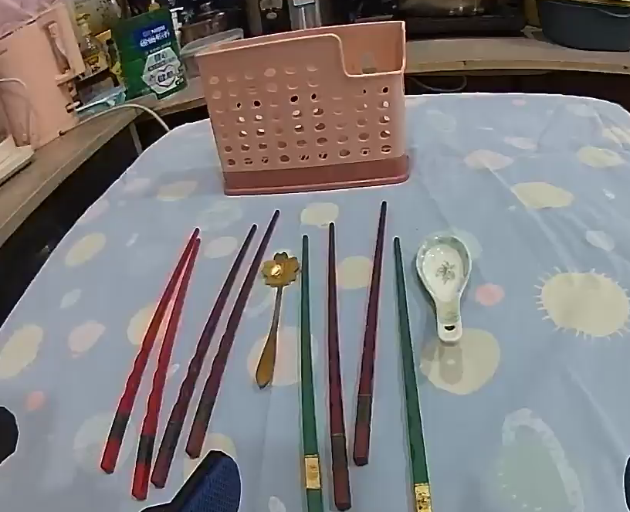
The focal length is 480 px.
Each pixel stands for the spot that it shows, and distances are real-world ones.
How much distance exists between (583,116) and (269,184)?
39.7cm

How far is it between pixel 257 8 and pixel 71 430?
39.16 inches

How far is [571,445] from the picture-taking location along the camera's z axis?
0.196 metres

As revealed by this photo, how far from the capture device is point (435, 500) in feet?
0.633

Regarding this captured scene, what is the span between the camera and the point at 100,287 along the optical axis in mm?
402

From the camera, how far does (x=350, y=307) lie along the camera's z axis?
31.2 centimetres

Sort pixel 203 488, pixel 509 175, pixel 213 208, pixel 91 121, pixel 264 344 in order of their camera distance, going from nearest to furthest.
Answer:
pixel 203 488, pixel 264 344, pixel 509 175, pixel 213 208, pixel 91 121

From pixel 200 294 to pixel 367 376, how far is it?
0.158 m

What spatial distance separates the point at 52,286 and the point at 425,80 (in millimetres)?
666

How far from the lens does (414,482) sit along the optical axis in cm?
19.9

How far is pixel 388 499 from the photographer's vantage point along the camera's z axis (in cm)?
20.0

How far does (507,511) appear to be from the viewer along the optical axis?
0.179 meters

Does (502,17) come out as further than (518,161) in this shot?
Yes

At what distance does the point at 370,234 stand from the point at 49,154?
0.629 meters

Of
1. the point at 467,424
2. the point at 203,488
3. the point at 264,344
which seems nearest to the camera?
the point at 203,488

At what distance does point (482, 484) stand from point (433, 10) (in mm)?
938

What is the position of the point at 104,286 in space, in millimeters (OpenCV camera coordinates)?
(-192, 21, 403)

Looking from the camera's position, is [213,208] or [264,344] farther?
[213,208]

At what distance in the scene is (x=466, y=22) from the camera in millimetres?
862

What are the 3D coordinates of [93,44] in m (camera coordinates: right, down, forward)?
(-0.591, -0.542, 1.048)

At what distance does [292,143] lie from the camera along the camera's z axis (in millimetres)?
436

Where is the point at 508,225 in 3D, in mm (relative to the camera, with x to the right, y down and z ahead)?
(147, -26, 348)

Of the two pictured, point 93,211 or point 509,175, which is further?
point 93,211
